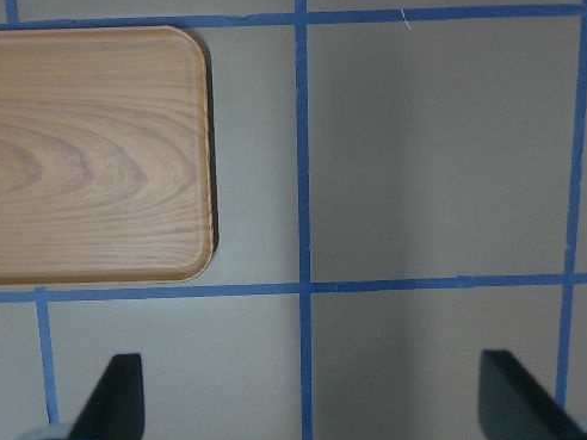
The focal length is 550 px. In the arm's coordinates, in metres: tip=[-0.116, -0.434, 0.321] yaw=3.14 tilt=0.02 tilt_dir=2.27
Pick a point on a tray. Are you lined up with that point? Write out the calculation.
Tray: at (35, 154)
Where the gripper would land: (277, 186)
Offset right in the picture ≈ -0.211 m
Offset up in the picture ≈ 0.034 m
Picture right, in the arm's axes = (cos(yaw), sin(yaw)) = (cos(3.14), sin(3.14)) = (-1.000, 0.002)
Picture up, in the arm's axes = (-sin(yaw), cos(yaw)) = (-0.002, -1.000)
Move = offset right · picture right + offset up · picture up = -0.211 · (-1.000, 0.002) + 0.034 · (-0.002, -1.000) = (0.211, -0.034) m
Target = tip + move = (-0.116, -0.434) + (0.211, -0.034) = (0.095, -0.468) m
Distance to move = √(0.211² + (-0.034)²) = 0.214 m
Lined up (within 0.02 m)? 0.214 ≥ 0.02, so no
